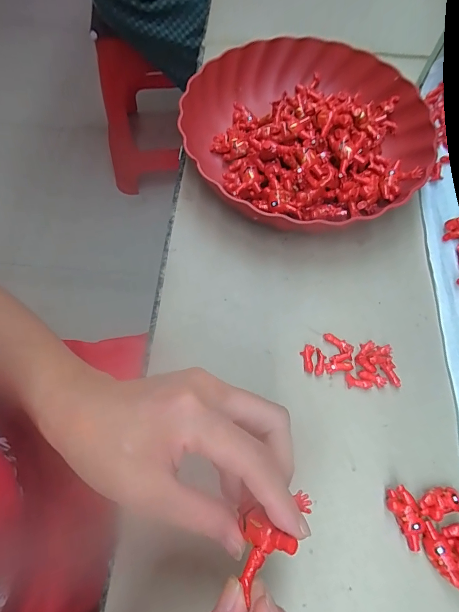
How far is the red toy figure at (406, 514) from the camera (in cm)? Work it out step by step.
Endpoints: (387, 489), (420, 550)
Real size ≈ 4.9 cm
Apparent size = √((420 − 387)² + (550 − 489)²) = 69 px
Focal length ≈ 360 px
Distance = focal length × real size / apparent size = 360 × 4.9 / 69 = 25.6 cm
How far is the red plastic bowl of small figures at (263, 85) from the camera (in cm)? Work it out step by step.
Endpoints: (178, 129), (434, 129)
Real size ≈ 26.4 cm
Apparent size = 434 − 178 = 256 px
Distance = focal length × real size / apparent size = 360 × 26.4 / 256 = 37.1 cm
